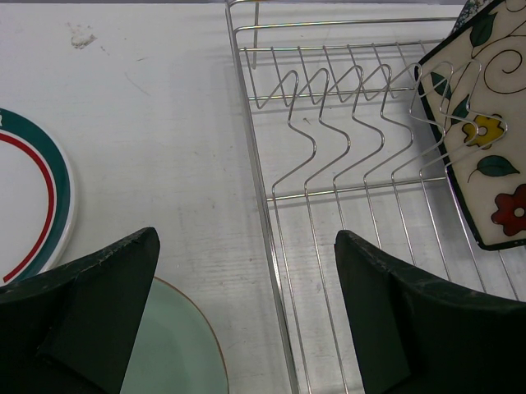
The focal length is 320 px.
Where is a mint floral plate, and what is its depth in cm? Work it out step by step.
Location: (472, 89)
Opposite edges: (472, 18), (472, 231)
Apparent size = 231 − 18 = 213 px
Actual size ≈ 20.3 cm
Depth = focal length × actual size / apparent size = 320 × 20.3 / 213 = 30.5 cm
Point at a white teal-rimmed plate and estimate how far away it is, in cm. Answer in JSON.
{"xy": [37, 185], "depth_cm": 29.1}
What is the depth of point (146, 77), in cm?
35.2
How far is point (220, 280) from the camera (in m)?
0.296
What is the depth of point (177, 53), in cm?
36.5
